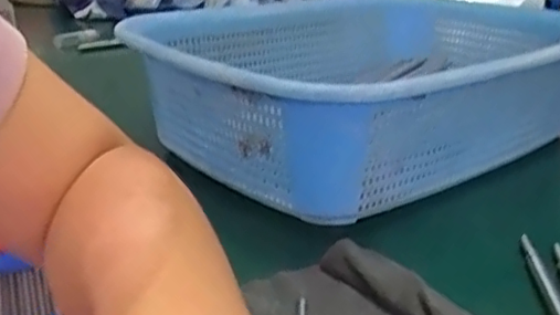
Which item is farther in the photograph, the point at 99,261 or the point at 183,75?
the point at 183,75

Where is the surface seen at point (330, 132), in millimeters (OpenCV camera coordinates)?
(27, -13, 361)

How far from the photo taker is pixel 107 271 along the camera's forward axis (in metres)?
0.227

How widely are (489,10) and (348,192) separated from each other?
296mm

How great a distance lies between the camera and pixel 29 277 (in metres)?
1.289

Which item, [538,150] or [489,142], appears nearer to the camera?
[489,142]

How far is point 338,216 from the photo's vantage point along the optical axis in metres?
0.385

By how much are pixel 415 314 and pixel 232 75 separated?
0.512 feet

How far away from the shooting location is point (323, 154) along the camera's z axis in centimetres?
37.1

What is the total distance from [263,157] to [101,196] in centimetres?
13.3

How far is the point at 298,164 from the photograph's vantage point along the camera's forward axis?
37.7 centimetres

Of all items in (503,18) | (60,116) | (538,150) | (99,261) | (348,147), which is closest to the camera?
(99,261)

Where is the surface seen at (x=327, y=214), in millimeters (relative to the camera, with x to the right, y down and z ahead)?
(27, 33, 387)

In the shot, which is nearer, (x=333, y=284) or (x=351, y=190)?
(x=333, y=284)

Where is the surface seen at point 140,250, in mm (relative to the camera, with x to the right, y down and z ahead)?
(-46, 31, 229)

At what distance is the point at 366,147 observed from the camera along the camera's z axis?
364 mm

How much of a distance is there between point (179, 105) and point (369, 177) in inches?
5.20

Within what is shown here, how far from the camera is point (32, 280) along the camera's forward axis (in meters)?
1.286

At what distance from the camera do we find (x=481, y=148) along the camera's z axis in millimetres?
444

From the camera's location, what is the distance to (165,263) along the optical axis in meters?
0.218

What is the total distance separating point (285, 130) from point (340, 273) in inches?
3.24

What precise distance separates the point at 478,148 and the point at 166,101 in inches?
8.10

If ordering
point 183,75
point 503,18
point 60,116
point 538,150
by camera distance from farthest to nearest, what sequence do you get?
point 503,18, point 538,150, point 183,75, point 60,116
